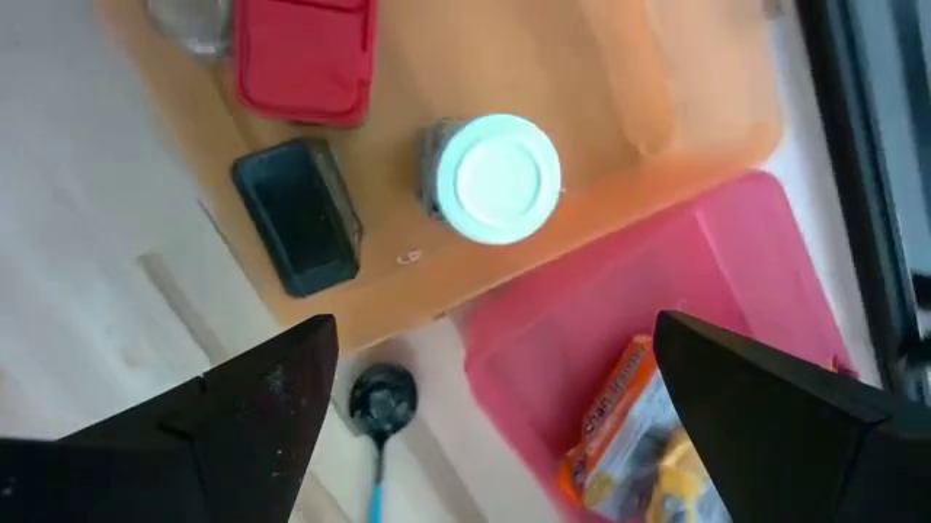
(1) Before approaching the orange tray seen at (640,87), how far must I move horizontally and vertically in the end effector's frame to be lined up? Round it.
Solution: Move the gripper 9 cm to the right and 5 cm up.
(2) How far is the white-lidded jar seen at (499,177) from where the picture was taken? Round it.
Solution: I'd estimate 16 cm.
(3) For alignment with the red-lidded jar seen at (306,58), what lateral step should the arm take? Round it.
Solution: About 7 cm to the left, I think.
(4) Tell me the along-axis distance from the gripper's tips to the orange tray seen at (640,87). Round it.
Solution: Estimated 20 cm.
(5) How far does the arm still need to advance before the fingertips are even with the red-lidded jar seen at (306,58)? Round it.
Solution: 9 cm ahead.
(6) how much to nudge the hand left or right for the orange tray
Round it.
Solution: 9 cm to the right, approximately.
